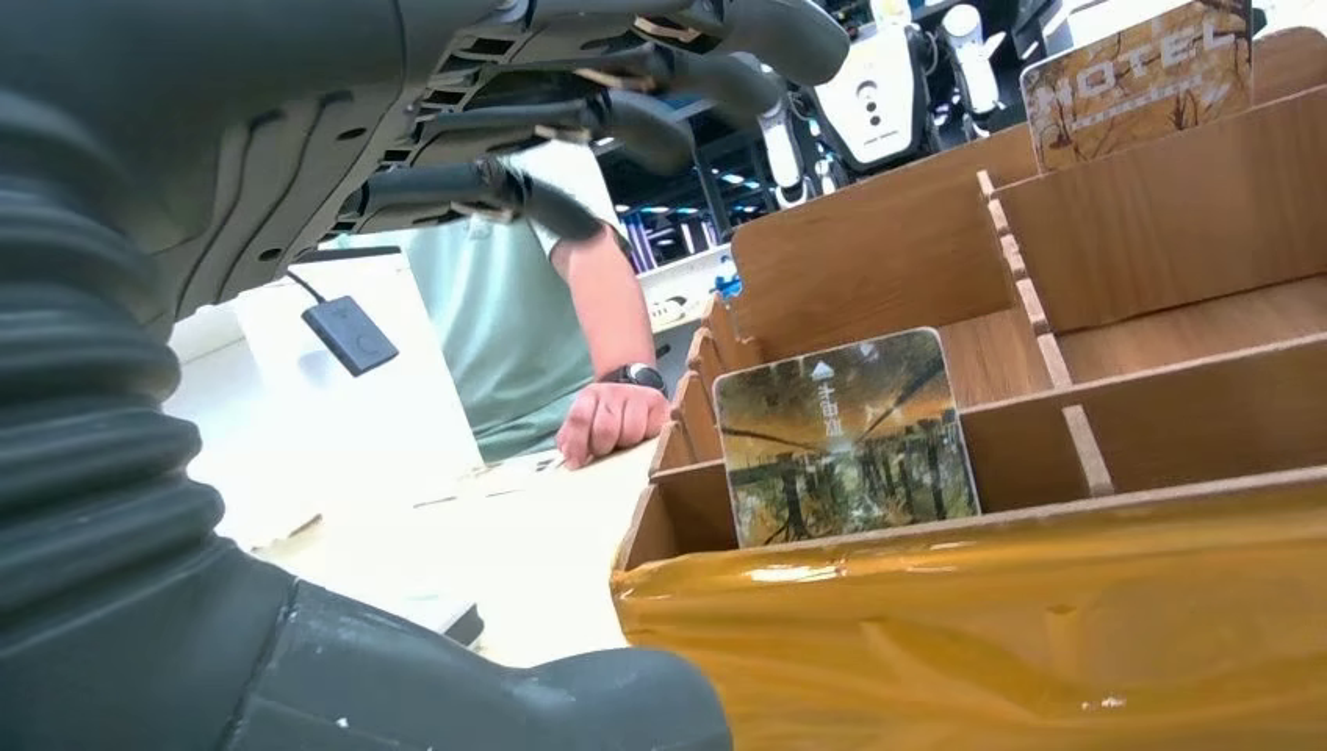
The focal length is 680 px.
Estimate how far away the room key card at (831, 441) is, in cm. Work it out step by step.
Real size: about 5.3 cm
Edge pixels: (725, 461), (957, 419)
Size in the image = sqrt((957 - 725)^2 + (461 - 419)^2) = 236 px
Distance from the camera = focal length * real size / size in the image = 680 * 5.3 / 236 = 15.3 cm
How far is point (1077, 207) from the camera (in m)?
0.21
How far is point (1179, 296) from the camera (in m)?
0.20
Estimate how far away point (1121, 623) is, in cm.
11.3
